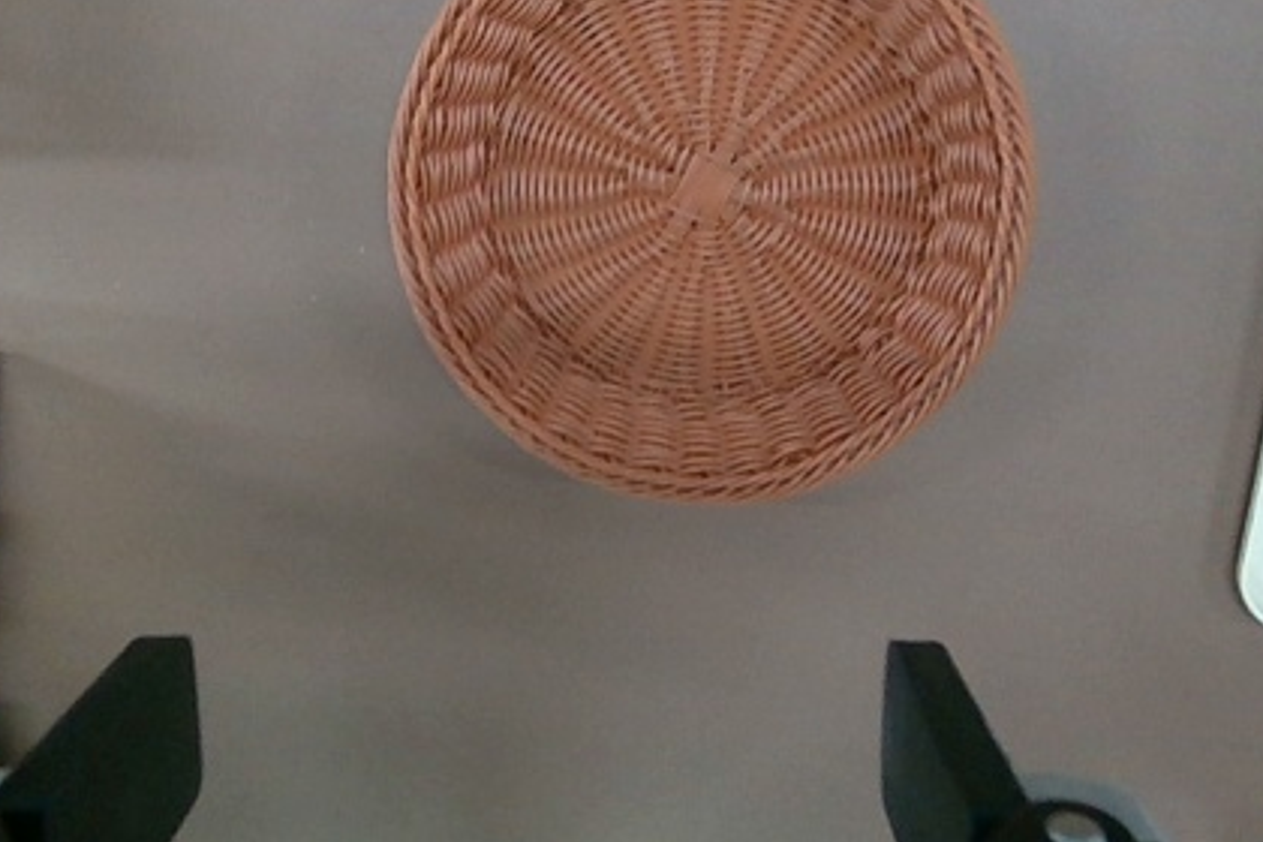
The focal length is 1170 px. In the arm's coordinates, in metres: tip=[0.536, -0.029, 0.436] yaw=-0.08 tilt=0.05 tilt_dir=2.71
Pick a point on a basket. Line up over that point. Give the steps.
Basket: at (711, 178)
Spot straight below the gripper: (651, 263)
Error right in the image ≈ 0.030 m
Error up in the image ≈ 0.042 m
Image right, in the arm's axes = (cos(yaw), sin(yaw)) = (cos(-0.08), sin(-0.08)) = (0.997, -0.080)
Image up, in the arm's axes = (-sin(yaw), cos(yaw)) = (0.080, 0.997)
Move = error right × image right + error up × image up = 0.030 × (0.997, -0.080) + 0.042 × (0.080, 0.997) = (0.033, 0.039) m
Goal = tip + move = (0.536, -0.029) + (0.033, 0.039) = (0.569, 0.010) m
Length of the move = √(0.033² + 0.039²) = 0.051 m
Already lined up (within 0.02 m)? 0.051 ≥ 0.02, so no
